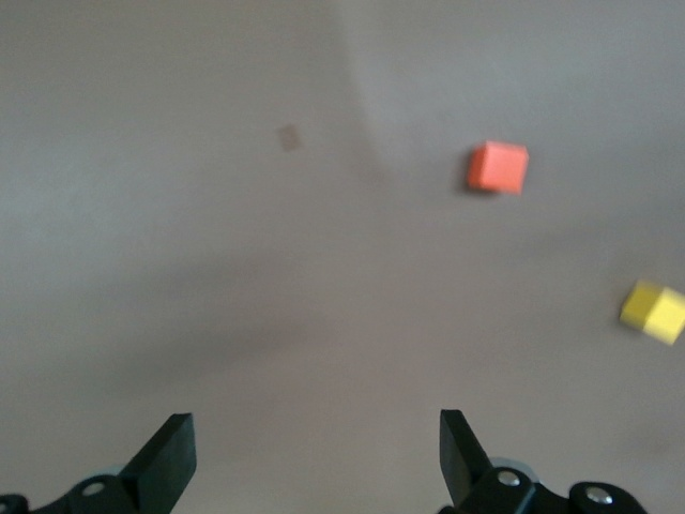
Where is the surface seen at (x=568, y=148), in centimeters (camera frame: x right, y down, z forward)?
(28.8, -14.6, 53.2)

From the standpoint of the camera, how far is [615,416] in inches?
24.17

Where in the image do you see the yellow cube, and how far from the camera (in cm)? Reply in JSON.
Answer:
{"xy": [653, 311], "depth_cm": 53.6}

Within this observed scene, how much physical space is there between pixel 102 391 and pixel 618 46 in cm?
81.1

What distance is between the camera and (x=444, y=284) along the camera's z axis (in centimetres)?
56.1

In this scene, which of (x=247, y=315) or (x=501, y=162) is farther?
(x=247, y=315)

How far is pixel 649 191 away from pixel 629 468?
16.62 inches

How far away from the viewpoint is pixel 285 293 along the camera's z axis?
1.816 ft

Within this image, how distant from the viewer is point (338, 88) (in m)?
0.504

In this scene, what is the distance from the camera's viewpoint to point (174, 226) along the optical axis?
20.84 inches

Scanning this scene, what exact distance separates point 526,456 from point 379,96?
0.559 meters

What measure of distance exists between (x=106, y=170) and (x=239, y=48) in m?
0.222

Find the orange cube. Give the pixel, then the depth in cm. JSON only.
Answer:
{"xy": [498, 167], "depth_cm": 48.6}

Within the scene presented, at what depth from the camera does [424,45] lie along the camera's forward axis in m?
0.499

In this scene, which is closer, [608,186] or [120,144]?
[120,144]

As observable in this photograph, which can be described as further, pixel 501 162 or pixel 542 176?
pixel 542 176

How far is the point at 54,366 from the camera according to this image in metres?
0.560

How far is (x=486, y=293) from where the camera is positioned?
1.858ft

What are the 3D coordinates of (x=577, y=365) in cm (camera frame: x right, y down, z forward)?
(33.5, 15.0, 59.5)
